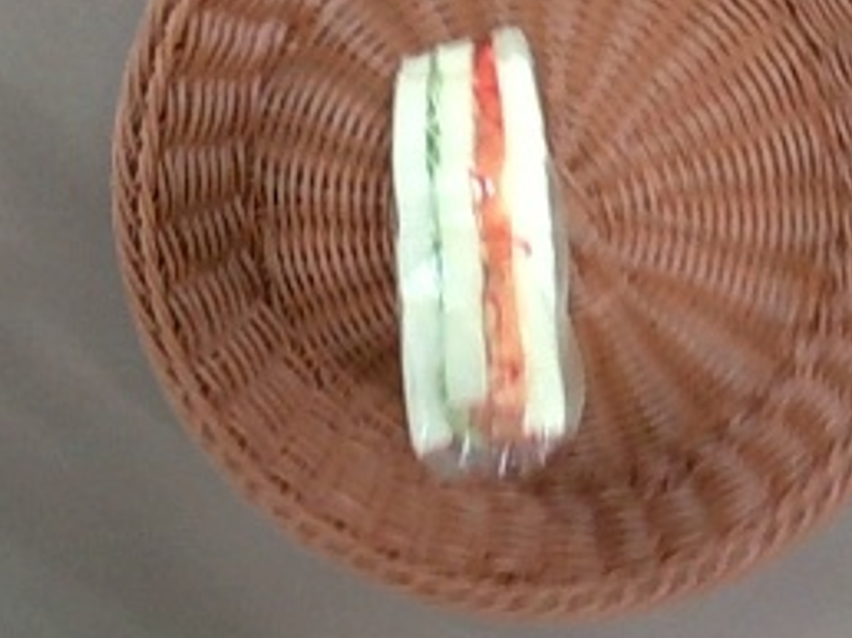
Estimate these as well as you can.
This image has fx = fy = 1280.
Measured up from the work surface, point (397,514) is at 3.7 centimetres.
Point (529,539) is 3.4 centimetres above the work surface.
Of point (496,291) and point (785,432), point (785,432) is lower.
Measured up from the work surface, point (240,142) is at 1.6 centimetres.
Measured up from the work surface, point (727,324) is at 1.5 centimetres.
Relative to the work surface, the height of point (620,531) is 3.3 centimetres.
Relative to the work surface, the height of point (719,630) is 0.0 centimetres.
